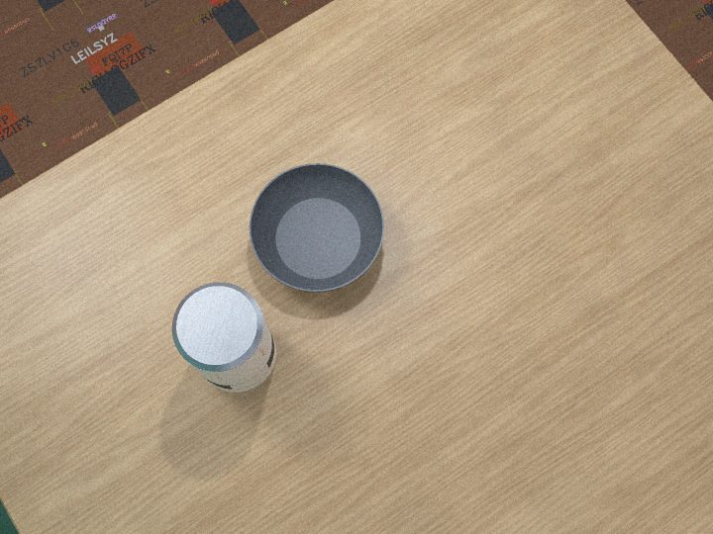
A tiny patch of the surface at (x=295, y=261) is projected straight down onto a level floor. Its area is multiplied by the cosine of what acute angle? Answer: roughly 0°
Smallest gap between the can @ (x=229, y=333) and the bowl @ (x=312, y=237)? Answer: roughly 3.3 cm
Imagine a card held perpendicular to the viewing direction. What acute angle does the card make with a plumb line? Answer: roughly 74°
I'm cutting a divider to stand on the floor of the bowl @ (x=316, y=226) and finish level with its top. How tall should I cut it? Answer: roughly 3.3 cm
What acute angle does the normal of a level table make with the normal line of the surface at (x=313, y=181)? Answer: roughly 56°
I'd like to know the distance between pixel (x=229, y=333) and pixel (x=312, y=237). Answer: roughly 16.8 cm
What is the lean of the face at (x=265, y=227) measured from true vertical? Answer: roughly 39°
